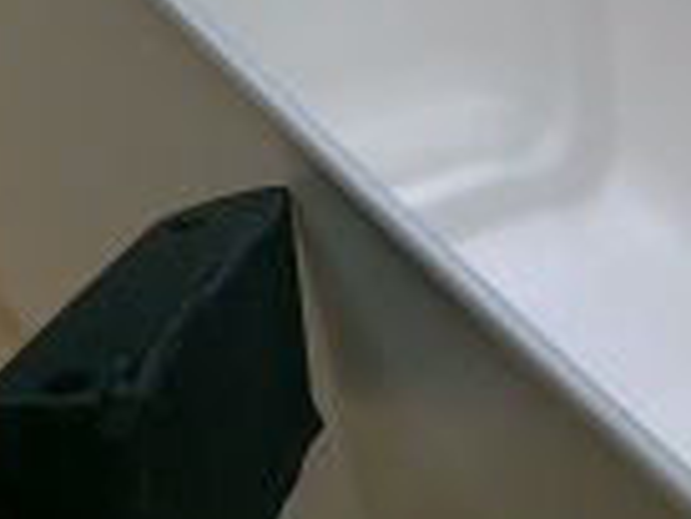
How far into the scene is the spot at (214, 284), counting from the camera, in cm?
8.9 cm
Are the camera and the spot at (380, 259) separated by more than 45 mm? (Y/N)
Y
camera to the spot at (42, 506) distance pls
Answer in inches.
3.0 in
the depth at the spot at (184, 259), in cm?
9.3 cm
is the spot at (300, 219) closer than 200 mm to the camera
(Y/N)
Y
